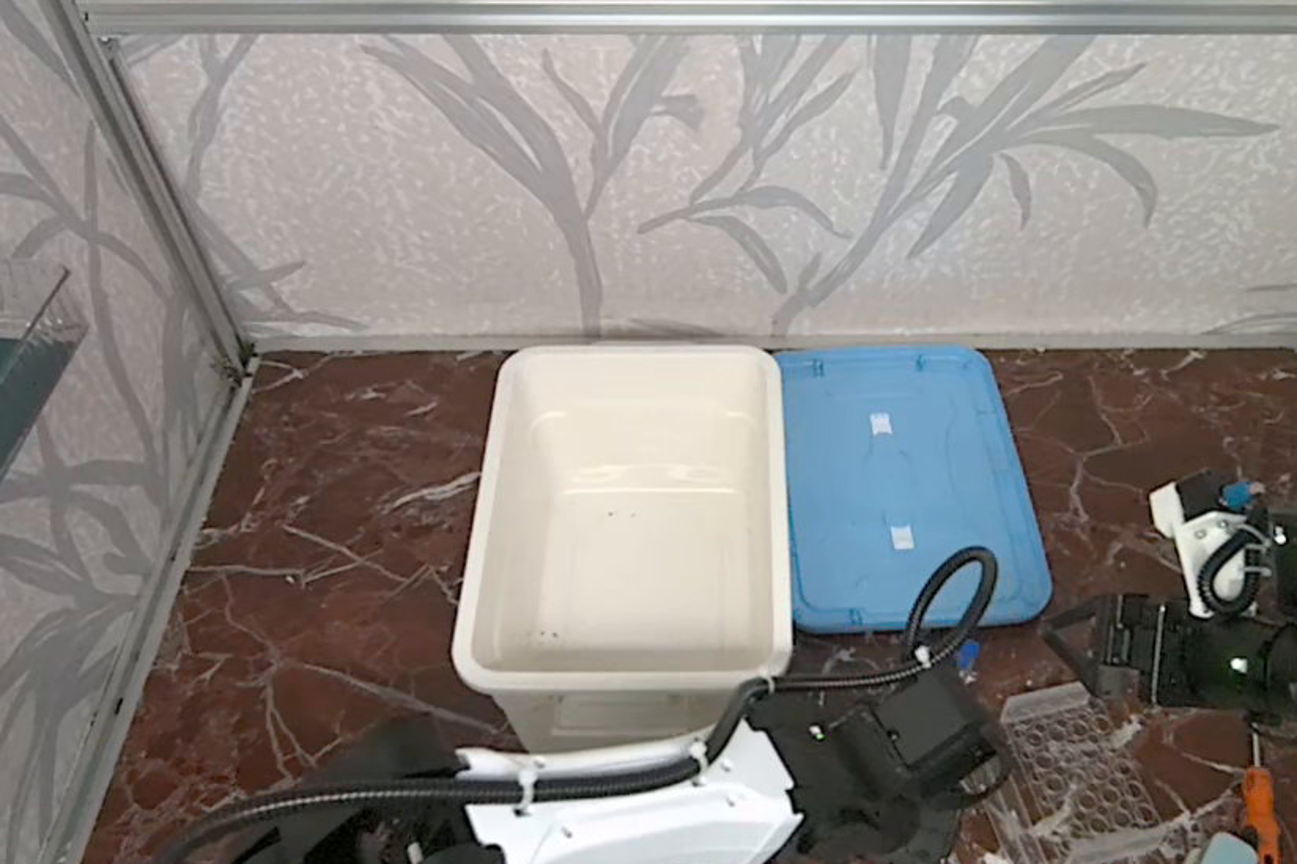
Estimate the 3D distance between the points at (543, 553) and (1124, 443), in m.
0.583
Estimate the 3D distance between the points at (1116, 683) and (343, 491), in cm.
74.3
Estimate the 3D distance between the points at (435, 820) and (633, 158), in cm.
75.2
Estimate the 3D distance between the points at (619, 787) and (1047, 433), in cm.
76.9
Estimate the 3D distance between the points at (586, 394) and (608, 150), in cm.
25.5
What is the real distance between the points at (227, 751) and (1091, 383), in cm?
88.8
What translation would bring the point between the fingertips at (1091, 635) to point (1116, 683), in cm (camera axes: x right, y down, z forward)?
-1.2, 1.5, -9.0
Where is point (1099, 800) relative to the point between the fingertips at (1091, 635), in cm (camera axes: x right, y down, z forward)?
3.3, 14.1, 8.7
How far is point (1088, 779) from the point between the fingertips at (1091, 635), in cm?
17.2
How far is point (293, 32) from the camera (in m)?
0.999
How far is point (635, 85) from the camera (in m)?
1.049
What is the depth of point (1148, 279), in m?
1.232
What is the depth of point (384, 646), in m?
1.009
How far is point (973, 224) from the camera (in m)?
1.179
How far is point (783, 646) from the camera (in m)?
0.813
